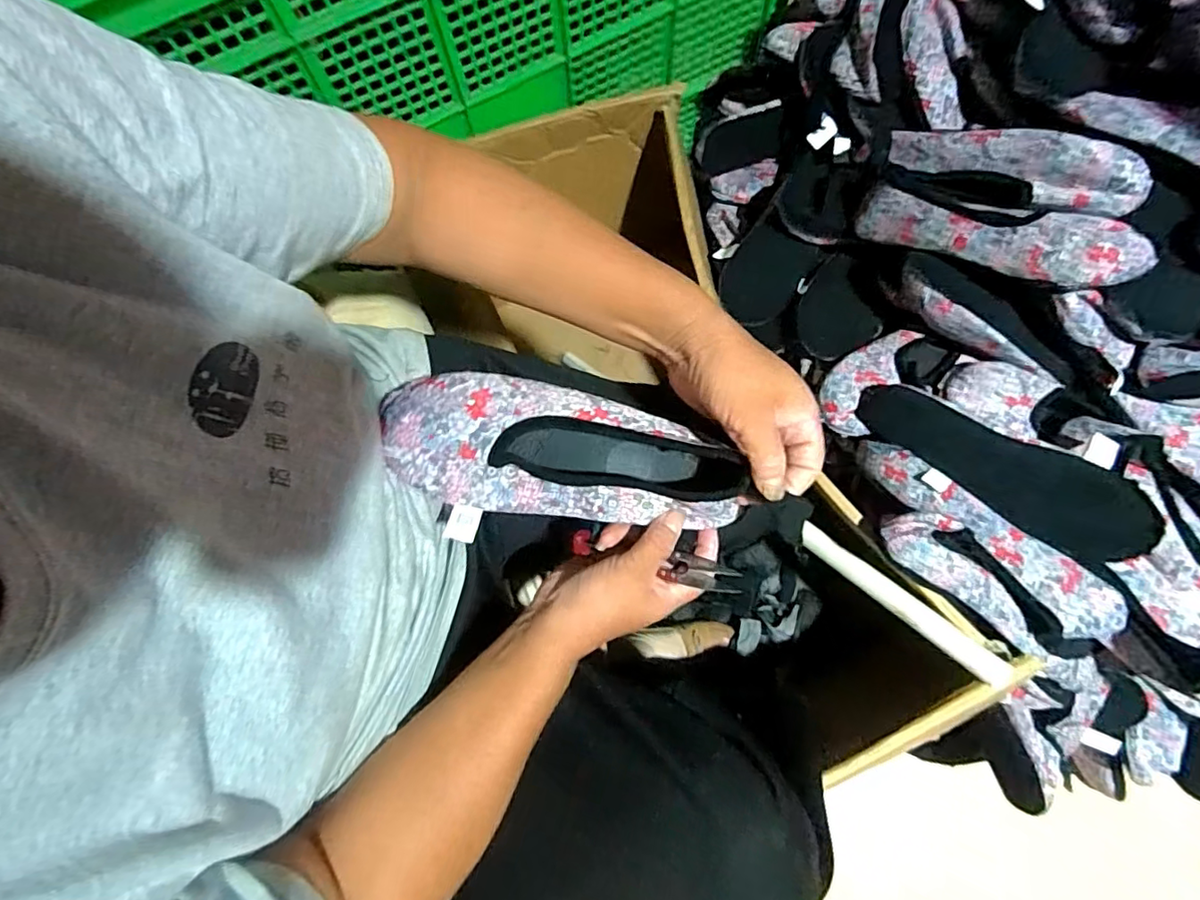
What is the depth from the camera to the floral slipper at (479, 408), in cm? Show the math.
Opposite edges: (385, 456), (740, 496)
True size across the view ≈ 24.0 cm
Size in the image = √((740 - 385)² + (496 - 456)²) = 357 px
Focal length ≈ 580 px
Depth = focal length × true size / size in the image = 580 × 24.0 / 357 = 39.0 cm
